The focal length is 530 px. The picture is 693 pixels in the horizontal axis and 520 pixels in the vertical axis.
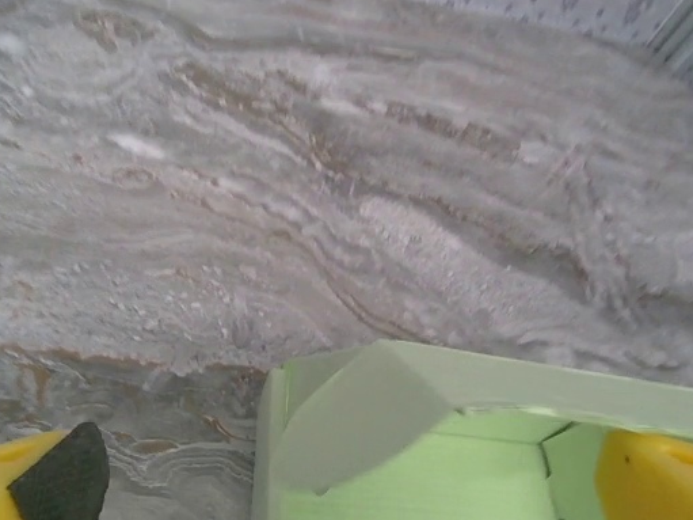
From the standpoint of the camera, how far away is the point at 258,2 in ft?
1.483

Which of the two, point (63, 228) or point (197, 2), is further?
point (197, 2)

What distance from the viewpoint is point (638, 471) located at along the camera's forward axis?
0.265 ft

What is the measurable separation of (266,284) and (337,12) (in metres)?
0.321

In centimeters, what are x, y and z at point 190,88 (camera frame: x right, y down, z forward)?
(-10.4, -11.4, 35.1)

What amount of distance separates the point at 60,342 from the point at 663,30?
857 millimetres

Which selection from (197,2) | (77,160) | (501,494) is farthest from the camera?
(197,2)

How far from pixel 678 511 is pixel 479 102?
17.39 inches

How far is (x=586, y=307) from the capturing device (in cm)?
34.8

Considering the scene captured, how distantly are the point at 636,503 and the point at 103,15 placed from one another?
0.416 metres

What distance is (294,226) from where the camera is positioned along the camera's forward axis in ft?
1.007

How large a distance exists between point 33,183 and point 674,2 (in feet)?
2.683

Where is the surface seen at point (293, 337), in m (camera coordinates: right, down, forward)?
(-0.026, 0.038, 0.261)

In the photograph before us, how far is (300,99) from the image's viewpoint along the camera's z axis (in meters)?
0.384

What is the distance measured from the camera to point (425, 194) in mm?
364

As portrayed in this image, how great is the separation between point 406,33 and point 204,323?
380 mm

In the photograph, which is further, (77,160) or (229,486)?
(77,160)

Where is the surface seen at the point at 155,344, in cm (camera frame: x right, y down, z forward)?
(-8.5, 3.7, 23.5)

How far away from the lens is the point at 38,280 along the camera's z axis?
0.771 feet

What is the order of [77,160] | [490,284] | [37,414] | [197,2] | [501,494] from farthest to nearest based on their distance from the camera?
[197,2]
[490,284]
[77,160]
[501,494]
[37,414]

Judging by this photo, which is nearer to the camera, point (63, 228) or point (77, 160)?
point (63, 228)

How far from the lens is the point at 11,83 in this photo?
0.991ft

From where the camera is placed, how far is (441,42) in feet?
1.712
